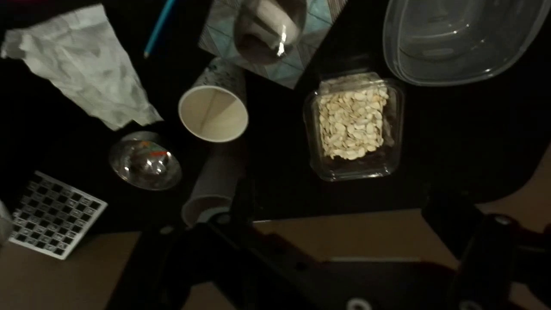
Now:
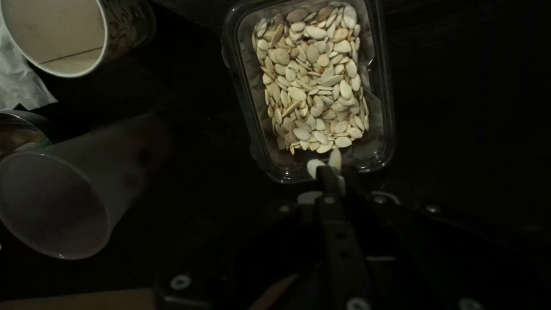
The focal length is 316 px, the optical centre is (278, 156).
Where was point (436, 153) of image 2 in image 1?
[419, 154]
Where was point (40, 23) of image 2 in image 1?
[193, 106]
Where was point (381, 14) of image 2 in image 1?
[404, 102]
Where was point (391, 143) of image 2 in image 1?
[396, 162]
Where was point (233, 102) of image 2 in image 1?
[292, 123]
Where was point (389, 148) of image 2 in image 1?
[394, 164]
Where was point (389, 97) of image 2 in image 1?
[400, 143]
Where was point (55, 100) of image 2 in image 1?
[161, 119]
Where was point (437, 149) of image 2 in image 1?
[420, 152]
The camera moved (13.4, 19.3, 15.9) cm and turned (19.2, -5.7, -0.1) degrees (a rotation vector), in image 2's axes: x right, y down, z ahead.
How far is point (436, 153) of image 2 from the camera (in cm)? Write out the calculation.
Same point in image 1: (419, 154)
Lens distortion: small
Corrected for the turn = (419, 154) rotated by (-19.2, 5.7, 0.1) degrees = (468, 267)
Parallax in y = 267 - 153 = 114 px
Pixels from centre = 267 - 156 = 111 px
Depth = (focal length * move down - pixels from centre * move ahead) / parallax = (316 * 19.3 - 111 * 15.9) / 114 = (6098.8 - 1764.9) / 114 = 4333.9 / 114 = 38.0 cm
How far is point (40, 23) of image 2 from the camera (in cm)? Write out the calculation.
Same point in image 1: (193, 106)
Lens distortion: small
Corrected for the turn = (193, 106) rotated by (-19.2, 5.7, 0.1) degrees = (226, 213)
Parallax in y = 213 - 23 = 190 px
Pixels from centre = 213 - 156 = 57 px
Depth = (focal length * move down - pixels from centre * move ahead) / parallax = (316 * 19.3 - 57 * 15.9) / 190 = (6098.8 - 906.3) / 190 = 5192.5 / 190 = 27.3 cm
